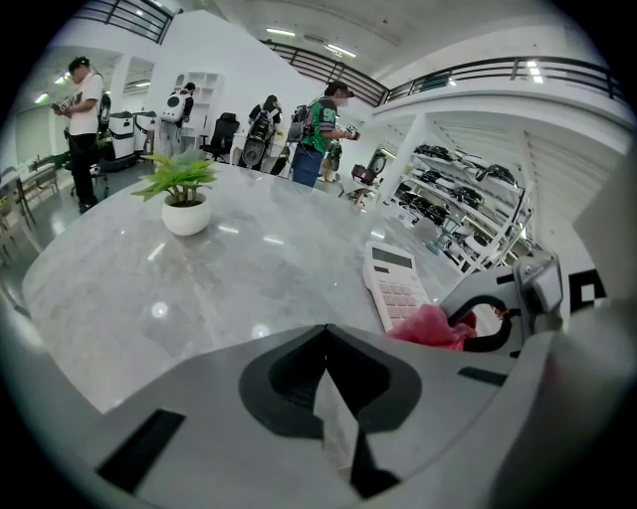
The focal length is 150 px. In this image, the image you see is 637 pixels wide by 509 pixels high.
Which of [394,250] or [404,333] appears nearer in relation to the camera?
[404,333]

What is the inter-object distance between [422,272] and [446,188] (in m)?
1.999

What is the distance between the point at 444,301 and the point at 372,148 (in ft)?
17.976

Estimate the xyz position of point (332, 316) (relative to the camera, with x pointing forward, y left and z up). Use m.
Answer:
(0.152, -0.011, -0.069)

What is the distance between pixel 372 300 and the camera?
0.639 feet

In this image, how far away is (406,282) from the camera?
21.9 cm

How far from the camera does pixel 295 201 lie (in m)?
0.383

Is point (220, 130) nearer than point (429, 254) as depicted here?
No

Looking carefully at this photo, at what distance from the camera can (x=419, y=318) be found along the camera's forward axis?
0.379ft

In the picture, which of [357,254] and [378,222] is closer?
[357,254]

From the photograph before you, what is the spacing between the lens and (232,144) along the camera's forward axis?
2335 mm

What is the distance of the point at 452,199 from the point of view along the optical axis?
1418 millimetres

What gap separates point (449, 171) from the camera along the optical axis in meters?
1.609

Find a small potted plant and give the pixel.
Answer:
(182, 194)

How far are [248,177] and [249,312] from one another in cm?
44.5

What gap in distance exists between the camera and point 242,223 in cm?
21.9

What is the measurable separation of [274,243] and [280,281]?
0.072 metres

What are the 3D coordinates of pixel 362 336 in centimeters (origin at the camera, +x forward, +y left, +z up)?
(8.6, -2.5, -5.4)
